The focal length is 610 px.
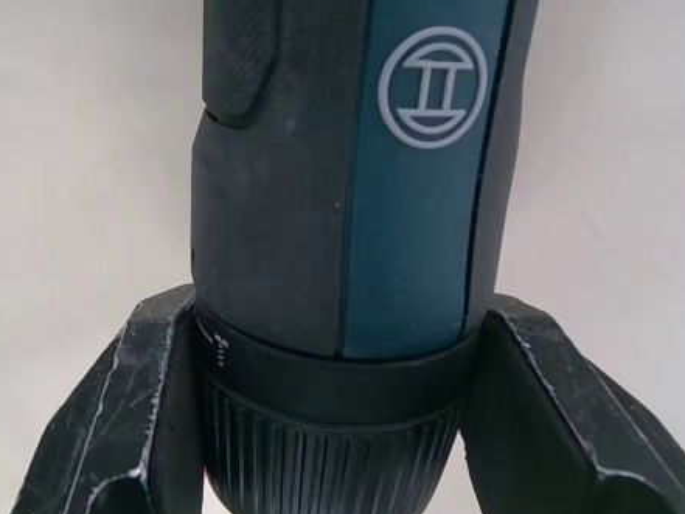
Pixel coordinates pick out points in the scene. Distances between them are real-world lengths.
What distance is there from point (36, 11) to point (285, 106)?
53 millimetres

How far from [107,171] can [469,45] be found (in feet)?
0.209

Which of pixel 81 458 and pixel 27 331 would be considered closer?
pixel 81 458

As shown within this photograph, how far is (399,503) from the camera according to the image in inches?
3.32

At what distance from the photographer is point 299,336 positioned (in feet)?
0.229

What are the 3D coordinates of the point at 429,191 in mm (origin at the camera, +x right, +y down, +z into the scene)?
(9, -7, 66)

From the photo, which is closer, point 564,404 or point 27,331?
point 564,404

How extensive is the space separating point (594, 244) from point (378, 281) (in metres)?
0.049

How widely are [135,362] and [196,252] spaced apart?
1.5 centimetres

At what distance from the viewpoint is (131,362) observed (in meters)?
0.071

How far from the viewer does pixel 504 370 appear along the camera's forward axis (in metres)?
0.079

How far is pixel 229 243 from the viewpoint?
2.75 inches

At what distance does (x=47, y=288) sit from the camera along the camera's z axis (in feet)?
0.355

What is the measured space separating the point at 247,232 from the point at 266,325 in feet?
0.036

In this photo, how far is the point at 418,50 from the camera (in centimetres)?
6.1

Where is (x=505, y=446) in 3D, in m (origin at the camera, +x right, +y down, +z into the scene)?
(0.020, 0.023, 0.079)

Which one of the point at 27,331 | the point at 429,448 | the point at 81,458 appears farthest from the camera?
the point at 27,331

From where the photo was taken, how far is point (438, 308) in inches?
2.83

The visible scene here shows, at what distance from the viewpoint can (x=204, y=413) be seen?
8.4 cm

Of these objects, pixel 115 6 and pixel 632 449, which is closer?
pixel 632 449

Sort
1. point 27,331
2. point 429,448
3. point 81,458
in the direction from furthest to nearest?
point 27,331, point 429,448, point 81,458

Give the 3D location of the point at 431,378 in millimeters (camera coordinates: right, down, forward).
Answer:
(11, 15, 76)
